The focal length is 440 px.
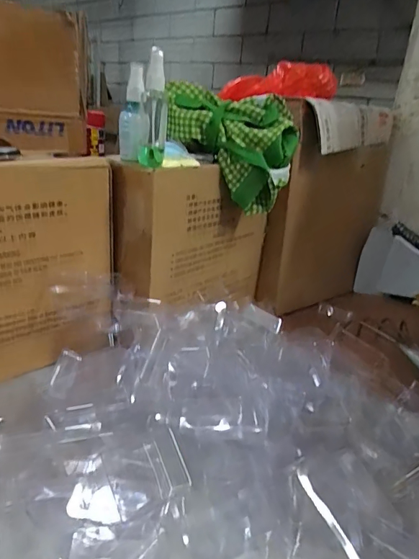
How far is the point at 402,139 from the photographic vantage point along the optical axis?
0.942 meters

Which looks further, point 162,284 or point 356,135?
point 356,135

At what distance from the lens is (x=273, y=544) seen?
14.99 inches

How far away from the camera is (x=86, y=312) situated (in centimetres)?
61.7

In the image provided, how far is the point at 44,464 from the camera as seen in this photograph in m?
0.428

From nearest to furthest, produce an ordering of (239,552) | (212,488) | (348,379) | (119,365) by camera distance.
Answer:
(239,552)
(212,488)
(119,365)
(348,379)

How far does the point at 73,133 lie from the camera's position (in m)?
0.761

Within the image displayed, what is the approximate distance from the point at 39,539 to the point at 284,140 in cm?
54.6

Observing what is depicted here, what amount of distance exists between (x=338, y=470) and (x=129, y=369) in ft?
0.809

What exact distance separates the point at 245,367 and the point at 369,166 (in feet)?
1.963

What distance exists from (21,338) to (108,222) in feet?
0.619

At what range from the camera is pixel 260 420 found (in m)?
0.460

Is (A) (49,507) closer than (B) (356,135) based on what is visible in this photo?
Yes

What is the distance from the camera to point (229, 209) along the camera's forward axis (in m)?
0.691

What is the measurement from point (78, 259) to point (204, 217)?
0.192m

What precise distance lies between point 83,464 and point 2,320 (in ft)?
0.725

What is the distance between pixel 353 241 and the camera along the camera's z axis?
95.0cm

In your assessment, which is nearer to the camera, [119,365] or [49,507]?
[49,507]

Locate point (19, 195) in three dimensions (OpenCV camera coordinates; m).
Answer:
(-0.217, -0.096, 0.498)

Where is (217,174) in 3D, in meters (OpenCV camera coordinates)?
(0.011, -0.155, 0.643)

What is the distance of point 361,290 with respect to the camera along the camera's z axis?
38.90 inches

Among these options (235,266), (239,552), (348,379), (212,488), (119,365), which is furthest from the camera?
(235,266)

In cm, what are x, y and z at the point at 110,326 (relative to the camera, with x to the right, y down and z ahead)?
(-13.7, 6.5, 60.4)
